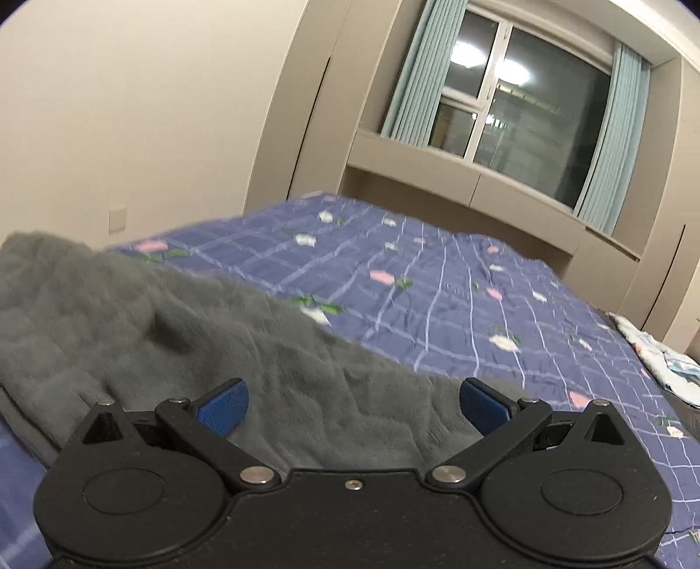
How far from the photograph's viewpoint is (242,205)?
1.834 metres

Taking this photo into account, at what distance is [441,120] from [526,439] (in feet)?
7.923

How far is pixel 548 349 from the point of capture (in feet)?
1.467

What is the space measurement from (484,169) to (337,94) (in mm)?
1140

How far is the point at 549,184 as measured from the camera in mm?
2084

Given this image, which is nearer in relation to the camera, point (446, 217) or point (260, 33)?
point (260, 33)

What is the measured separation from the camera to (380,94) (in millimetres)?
1715

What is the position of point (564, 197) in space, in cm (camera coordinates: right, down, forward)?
(164.1, -80.9, 207.7)

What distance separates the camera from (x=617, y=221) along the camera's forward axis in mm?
1707

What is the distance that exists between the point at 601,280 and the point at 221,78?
88.95 inches

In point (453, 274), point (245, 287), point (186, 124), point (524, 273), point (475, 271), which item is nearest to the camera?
point (245, 287)

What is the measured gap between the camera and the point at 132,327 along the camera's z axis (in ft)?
0.637

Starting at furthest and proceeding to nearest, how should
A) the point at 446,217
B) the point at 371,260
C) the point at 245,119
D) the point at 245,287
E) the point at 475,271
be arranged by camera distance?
the point at 446,217 → the point at 245,119 → the point at 475,271 → the point at 371,260 → the point at 245,287

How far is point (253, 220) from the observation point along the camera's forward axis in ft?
2.034

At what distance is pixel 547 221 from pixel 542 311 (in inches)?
46.52

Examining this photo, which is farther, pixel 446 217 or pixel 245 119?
pixel 446 217

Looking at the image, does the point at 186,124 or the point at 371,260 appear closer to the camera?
the point at 371,260

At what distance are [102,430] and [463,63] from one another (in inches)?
103.40

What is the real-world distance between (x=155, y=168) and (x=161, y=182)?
80 mm

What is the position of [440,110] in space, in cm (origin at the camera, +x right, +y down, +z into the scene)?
(61.6, -135.2, 197.8)

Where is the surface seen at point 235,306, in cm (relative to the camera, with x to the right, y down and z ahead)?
(-10.1, 0.4, 26.6)

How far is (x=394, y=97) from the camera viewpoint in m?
1.831

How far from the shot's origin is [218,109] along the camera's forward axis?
125.4 centimetres
